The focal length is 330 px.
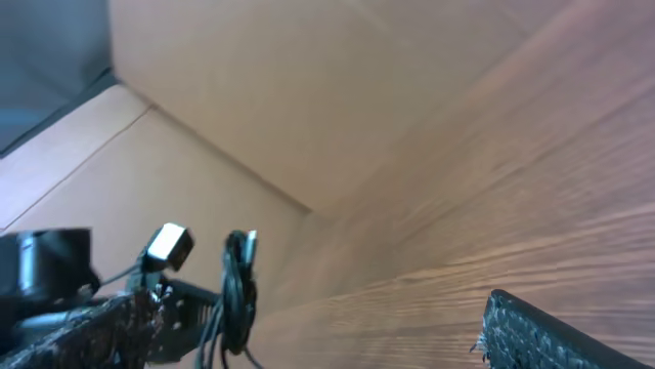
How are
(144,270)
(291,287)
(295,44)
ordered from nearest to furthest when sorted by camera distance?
(144,270), (295,44), (291,287)

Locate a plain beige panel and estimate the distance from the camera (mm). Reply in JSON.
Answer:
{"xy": [307, 92], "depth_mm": 760}

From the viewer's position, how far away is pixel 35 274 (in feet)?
0.958

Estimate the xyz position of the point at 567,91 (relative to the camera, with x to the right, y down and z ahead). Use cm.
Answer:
(26.0, -9.7, 35.2)

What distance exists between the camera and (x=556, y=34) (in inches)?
16.89

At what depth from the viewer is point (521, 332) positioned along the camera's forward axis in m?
0.078

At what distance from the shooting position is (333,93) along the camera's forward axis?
73.4 centimetres

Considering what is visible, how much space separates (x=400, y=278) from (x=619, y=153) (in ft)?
0.860

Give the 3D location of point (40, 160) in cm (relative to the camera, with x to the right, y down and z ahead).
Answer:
(-77.7, -6.1, 89.9)

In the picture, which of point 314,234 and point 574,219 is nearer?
point 574,219

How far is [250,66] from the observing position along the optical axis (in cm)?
76.5

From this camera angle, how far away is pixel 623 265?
216 millimetres

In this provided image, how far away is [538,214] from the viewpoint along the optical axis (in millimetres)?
297

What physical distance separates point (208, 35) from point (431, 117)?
0.523 meters

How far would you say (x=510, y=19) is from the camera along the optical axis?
19.90 inches

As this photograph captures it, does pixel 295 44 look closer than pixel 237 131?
Yes

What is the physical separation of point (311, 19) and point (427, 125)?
29.7 cm

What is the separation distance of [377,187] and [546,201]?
40.0cm
